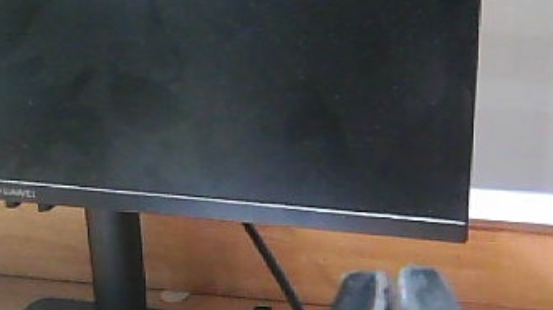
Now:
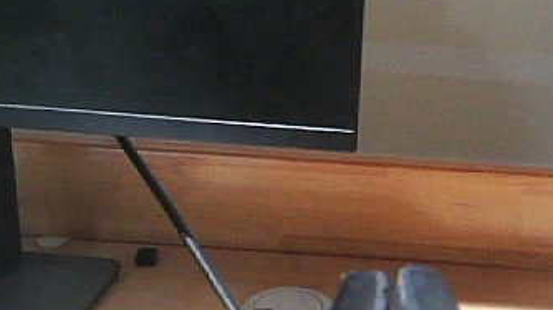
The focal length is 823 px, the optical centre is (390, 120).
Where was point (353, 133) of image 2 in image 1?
[464, 223]
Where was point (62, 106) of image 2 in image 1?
[186, 194]
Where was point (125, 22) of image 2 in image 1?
[244, 116]
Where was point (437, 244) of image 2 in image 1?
[548, 309]
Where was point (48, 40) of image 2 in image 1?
[174, 133]
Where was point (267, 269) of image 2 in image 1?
out of view
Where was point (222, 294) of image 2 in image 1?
out of view
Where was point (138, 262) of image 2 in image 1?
out of view
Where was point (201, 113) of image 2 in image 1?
[315, 202]
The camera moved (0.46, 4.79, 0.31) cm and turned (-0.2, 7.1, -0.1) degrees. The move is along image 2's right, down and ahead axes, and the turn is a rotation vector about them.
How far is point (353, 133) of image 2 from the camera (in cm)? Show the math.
Same point in image 1: (464, 223)
Lens distortion: small
With the camera's turn undone = (464, 223) rotated by (0.2, -7.1, 0.1) degrees = (362, 220)
Disparity in y = 220 - 133 = 87 px
Pixels from centre = 220 - 120 = 100 px
Depth = (focal length · move down - pixels from centre · move ahead) / disparity = (823 · 4.79 - 100 · 0.31) / 87 = (3942.17 - 31) / 87 = 3911.17 / 87 = 45.0 cm
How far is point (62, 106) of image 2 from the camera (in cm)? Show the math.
Same point in image 1: (186, 194)
Lens distortion: small
With the camera's turn undone = (186, 194) rotated by (0.2, -7.1, 0.1) degrees = (74, 194)
Disparity in y = 194 - 106 = 88 px
Pixels from centre = 194 - 120 = 74 px
Depth = (focal length · move down - pixels from centre · move ahead) / disparity = (823 · 4.79 - 74 · 0.31) / 88 = (3942.17 - 22.94) / 88 = 3919.23 / 88 = 44.5 cm
